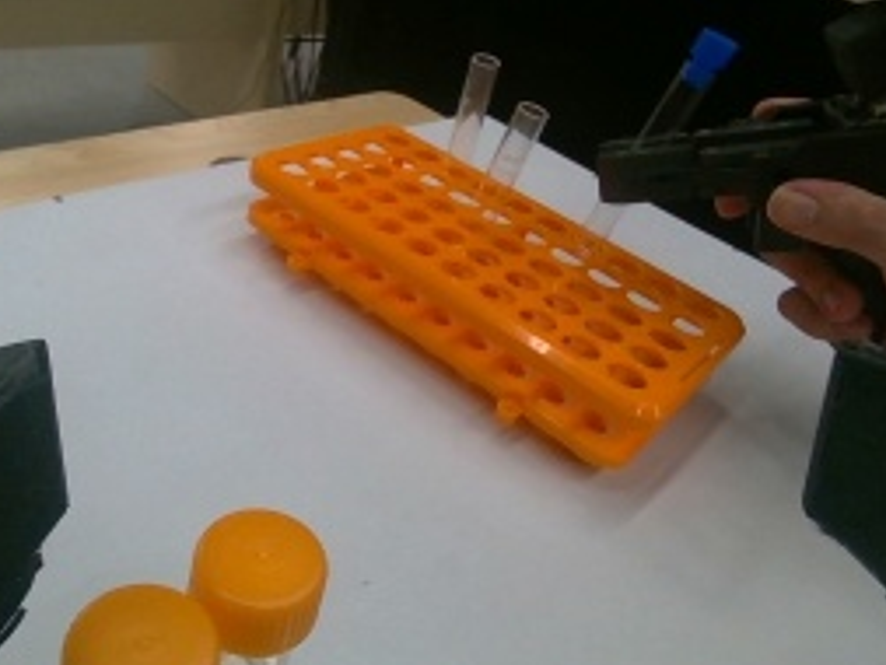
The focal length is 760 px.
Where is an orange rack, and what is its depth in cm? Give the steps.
Location: (558, 320)
Edges: (253, 162), (682, 400)
Size in the image = sqrt((682 - 253)^2 + (400 - 162)^2) = 491 px
Physical size ≈ 24.0 cm
Depth = focal length * physical size / size in the image = 760 * 24.0 / 491 = 37.1 cm
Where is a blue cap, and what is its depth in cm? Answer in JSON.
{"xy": [712, 50], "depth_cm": 33.3}
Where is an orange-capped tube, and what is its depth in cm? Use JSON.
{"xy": [138, 659], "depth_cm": 9.9}
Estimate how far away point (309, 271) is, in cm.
41.5
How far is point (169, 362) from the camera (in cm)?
34.0
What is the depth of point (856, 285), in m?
0.33
